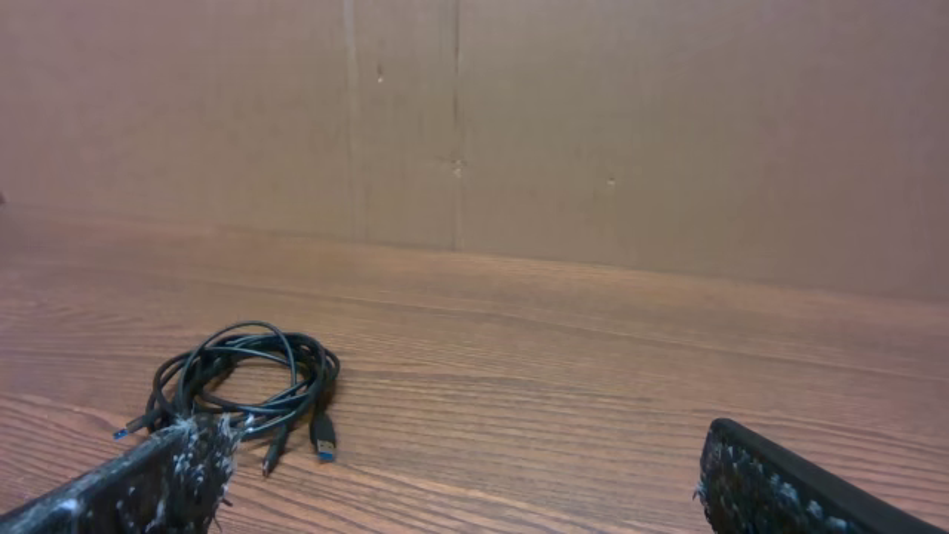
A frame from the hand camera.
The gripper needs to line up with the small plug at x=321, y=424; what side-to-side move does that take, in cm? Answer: 11 centimeters left to line up with the small plug at x=321, y=424.
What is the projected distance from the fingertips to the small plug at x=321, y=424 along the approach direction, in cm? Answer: The small plug at x=321, y=424 is 20 centimeters ahead.
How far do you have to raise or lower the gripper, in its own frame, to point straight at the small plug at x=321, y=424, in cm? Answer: The TCP, moving up or down in the end effector's frame to center on the small plug at x=321, y=424, needs to go 18 centimeters down.
